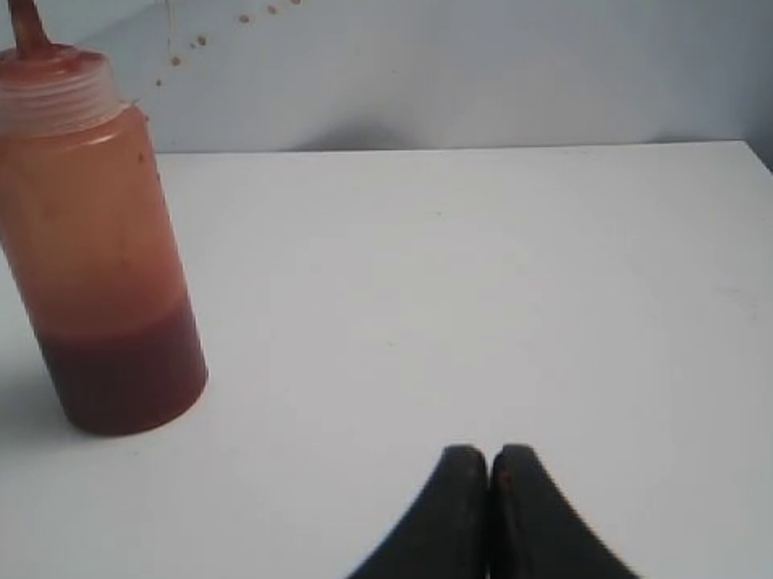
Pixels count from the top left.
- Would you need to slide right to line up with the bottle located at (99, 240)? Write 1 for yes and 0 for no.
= 0
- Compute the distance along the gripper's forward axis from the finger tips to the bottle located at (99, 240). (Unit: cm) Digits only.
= 24.7
